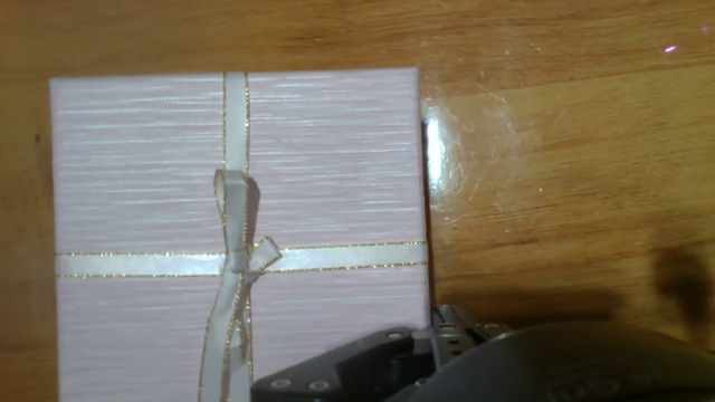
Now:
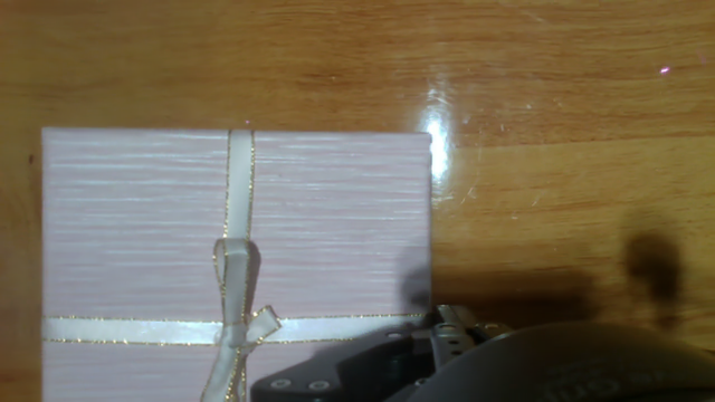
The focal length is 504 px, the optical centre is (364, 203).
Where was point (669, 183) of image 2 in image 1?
[649, 116]
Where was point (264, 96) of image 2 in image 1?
[252, 62]
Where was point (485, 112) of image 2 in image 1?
[465, 61]
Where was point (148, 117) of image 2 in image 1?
hidden
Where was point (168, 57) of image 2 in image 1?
[160, 32]
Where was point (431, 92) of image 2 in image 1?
[412, 45]
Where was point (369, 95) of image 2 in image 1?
[352, 53]
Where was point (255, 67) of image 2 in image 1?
[242, 35]
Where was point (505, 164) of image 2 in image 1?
[487, 110]
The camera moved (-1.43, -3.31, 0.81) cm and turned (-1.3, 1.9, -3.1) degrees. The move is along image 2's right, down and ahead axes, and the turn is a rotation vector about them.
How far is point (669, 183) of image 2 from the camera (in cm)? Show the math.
In image 1: (649, 116)
Lens distortion: small
Corrected for the turn = (649, 116) rotated by (1.3, -1.9, 3.1) degrees = (633, 121)
Shift in y = 121 − 183 = -62 px
Pixels from centre = 121 − 203 = -82 px
Depth = (focal length × move down − pixels from centre × move ahead) ÷ shift = (504 × (-3.31) − (-82) × 0.81) ÷ (-62) = (-1668.24 − (-66.42)) ÷ (-62) = -1601.82 ÷ (-62) = 25.8 cm
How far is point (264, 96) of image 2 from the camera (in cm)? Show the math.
In image 1: (252, 62)
Lens distortion: small
Corrected for the turn = (252, 62) rotated by (1.3, -1.9, 3.1) degrees = (242, 42)
Shift in y = 42 − 96 = -54 px
Pixels from centre = 42 − 203 = -161 px
Depth = (focal length × move down − pixels from centre × move ahead) ÷ shift = (504 × (-3.31) − (-161) × 0.81) ÷ (-54) = (-1668.24 − (-130.41)) ÷ (-54) = -1537.83 ÷ (-54) = 28.5 cm
